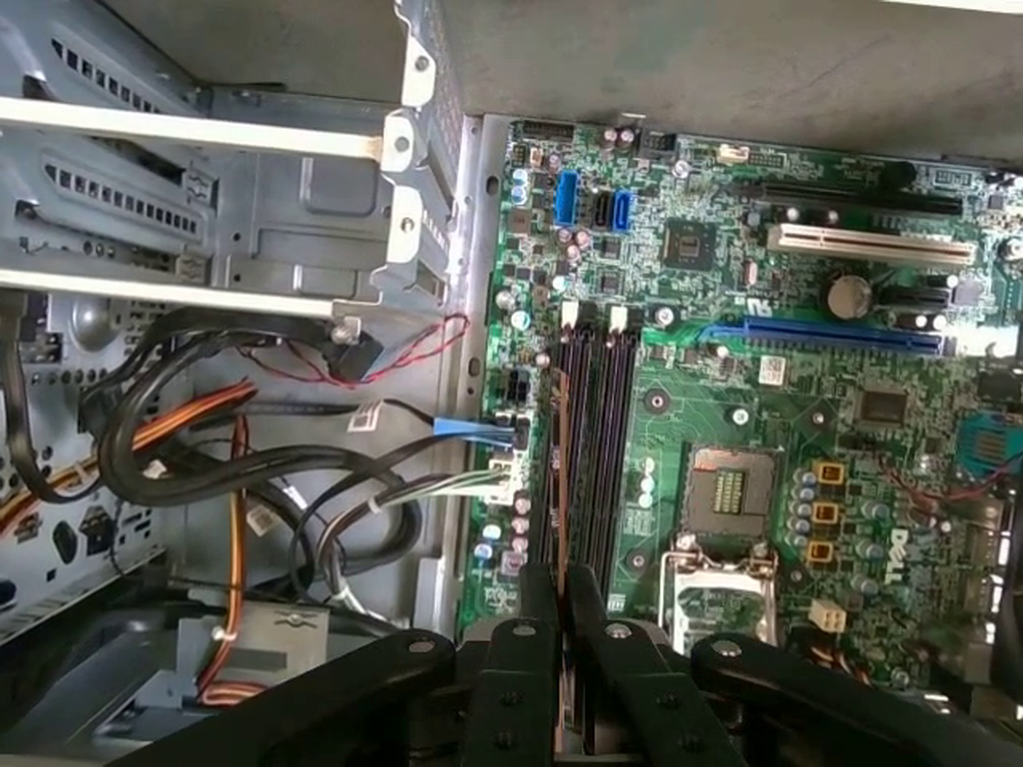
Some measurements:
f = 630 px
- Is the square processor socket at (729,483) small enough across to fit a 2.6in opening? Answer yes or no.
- yes
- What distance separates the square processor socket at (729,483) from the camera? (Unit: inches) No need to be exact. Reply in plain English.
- 11in.
